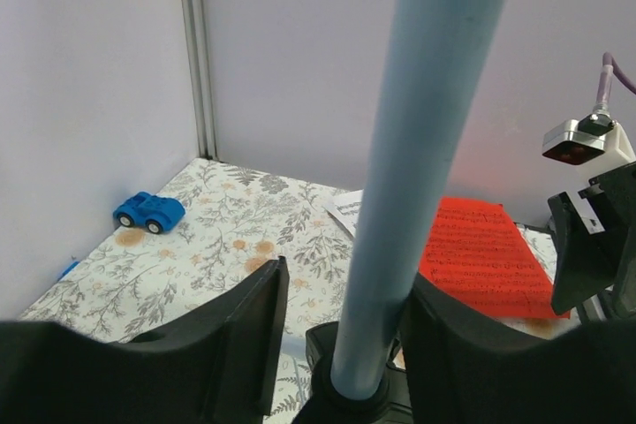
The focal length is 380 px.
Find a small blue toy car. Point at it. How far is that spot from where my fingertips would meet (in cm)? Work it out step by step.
Where the fingertips would meet: at (337, 263), depth ~ 14.9 cm
Small blue toy car: at (155, 212), depth ~ 57.5 cm
Ahead = object depth - fingertip depth = 57.5 - 14.9 = 42.6 cm
Right of the fingertips ~ -28.3 cm
Down from the fingertips ~ -2.4 cm
Distance = sqrt(ahead**2 + right**2 + down**2) = sqrt(42.6**2 + (-28.3)**2 + (-2.4)**2) = 51.2 cm
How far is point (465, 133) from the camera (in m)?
0.71
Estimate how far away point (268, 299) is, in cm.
11.1
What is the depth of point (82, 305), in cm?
46.7
